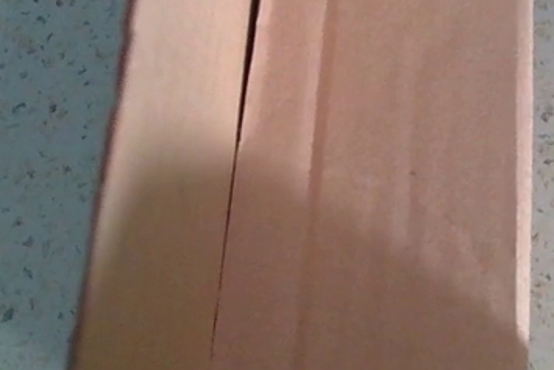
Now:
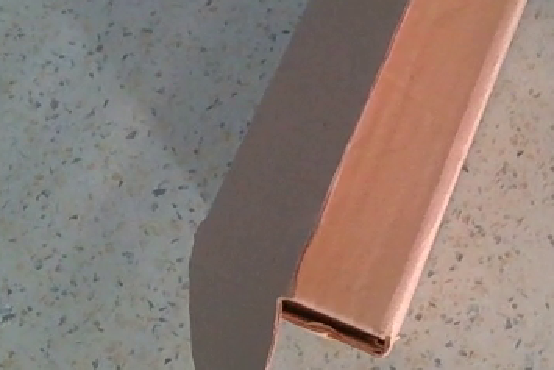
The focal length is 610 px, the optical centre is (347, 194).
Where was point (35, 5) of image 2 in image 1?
out of view
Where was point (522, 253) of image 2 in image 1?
[553, 276]
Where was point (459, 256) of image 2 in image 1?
hidden
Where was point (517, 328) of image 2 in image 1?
out of view
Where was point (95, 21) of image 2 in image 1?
out of view
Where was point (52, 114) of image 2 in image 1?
out of view
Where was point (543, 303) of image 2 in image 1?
out of view
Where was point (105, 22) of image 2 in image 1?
out of view
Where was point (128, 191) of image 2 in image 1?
out of view
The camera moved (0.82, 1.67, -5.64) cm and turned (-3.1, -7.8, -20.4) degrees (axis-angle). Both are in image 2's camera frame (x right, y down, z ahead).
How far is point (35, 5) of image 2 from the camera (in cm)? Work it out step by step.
Same point in image 1: out of view, so can't triangulate
Depth by eye ≈ 25.4 cm
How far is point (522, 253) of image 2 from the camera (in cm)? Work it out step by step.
Same point in image 1: (553, 276)
Lens distortion: small
Corrected for the turn = (553, 276) rotated by (3.1, 7.8, 20.4) degrees = (608, 331)
Parallax in x = 608 - 522 = 86 px
Pixels from centre = 608 - 347 = 261 px
Depth = (focal length * move right - pixels from centre * move ahead) / parallax = (610 * 0.82 - 261 * (-5.64)) / 86 = (500.2 - (-1472.04)) / 86 = 1972.24 / 86 = 22.9 cm
